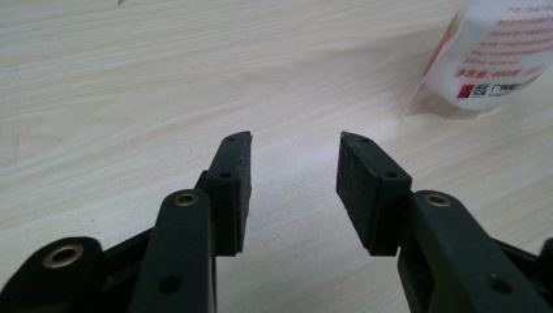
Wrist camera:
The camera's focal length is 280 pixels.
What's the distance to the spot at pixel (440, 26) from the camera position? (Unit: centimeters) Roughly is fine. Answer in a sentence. Along the camera's viewing axis, the spot at pixel (440, 26) is 25 centimeters out.
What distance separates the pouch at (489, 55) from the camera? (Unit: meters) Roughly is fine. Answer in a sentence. Relative to the camera, the pouch at (489, 55) sits at a depth of 0.15 meters.
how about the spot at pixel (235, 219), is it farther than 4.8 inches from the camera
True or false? False
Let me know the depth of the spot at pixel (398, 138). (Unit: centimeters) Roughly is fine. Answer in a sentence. The range from the camera to the spot at pixel (398, 138) is 18 centimeters.
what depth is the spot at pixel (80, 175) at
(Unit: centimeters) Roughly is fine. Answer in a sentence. From the viewpoint of this photo, the spot at pixel (80, 175) is 16 centimeters away.
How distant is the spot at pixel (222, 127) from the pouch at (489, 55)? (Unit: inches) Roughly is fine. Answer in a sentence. Going straight from the pouch at (489, 55) to the spot at pixel (222, 127) covers 6 inches.
